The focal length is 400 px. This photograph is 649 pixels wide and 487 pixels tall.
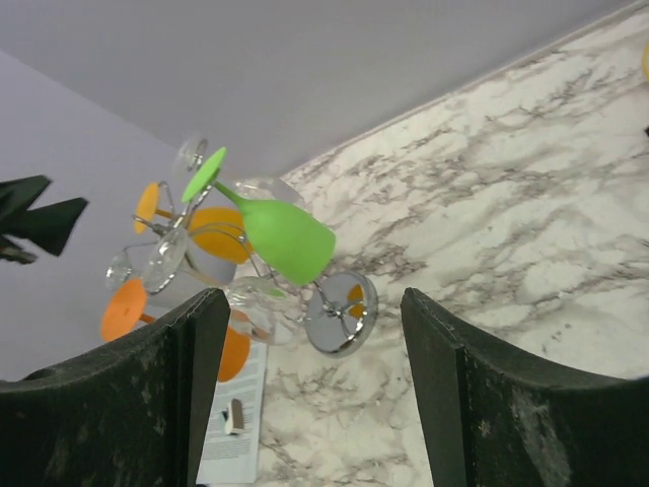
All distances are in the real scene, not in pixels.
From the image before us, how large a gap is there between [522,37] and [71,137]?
2.908 ft

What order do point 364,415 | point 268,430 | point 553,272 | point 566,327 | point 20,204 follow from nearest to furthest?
point 20,204
point 566,327
point 553,272
point 364,415
point 268,430

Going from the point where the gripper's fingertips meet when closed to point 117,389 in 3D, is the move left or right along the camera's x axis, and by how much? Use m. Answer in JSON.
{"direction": "left", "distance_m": 0.033}

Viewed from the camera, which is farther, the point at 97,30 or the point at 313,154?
the point at 313,154

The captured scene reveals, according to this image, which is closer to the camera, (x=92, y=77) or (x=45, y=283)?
(x=45, y=283)

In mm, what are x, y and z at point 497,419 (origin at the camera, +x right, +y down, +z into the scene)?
(28, 28, 64)

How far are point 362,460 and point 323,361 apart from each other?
16.8 cm

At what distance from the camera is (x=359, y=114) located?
818mm

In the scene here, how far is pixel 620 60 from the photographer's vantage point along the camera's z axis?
20.38 inches

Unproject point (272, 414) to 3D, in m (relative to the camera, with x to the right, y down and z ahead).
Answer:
(-0.097, 0.294, 0.694)

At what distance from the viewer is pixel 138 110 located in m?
0.896

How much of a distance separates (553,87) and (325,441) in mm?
621

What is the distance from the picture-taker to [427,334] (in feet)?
0.357

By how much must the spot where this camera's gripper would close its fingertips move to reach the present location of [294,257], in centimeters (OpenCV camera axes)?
(-3.2, -0.7, 30.2)

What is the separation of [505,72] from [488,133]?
12.1 cm

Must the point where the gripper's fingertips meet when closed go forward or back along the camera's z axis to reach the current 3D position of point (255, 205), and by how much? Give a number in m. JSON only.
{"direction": "forward", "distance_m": 0.298}

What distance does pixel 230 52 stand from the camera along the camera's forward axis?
28.31 inches

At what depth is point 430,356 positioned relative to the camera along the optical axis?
0.348 ft

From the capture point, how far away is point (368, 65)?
2.315 feet

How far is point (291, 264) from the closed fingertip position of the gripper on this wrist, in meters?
0.307

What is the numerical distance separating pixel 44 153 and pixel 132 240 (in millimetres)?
239

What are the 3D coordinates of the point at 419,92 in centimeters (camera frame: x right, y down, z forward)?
(17.3, -28.9, 74.5)

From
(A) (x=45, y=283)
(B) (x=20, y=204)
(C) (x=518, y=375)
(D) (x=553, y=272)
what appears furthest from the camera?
(A) (x=45, y=283)

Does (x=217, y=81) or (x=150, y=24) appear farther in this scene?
(x=217, y=81)

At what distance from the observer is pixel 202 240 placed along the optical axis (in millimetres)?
589

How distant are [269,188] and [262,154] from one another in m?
0.548

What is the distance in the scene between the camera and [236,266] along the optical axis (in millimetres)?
1008
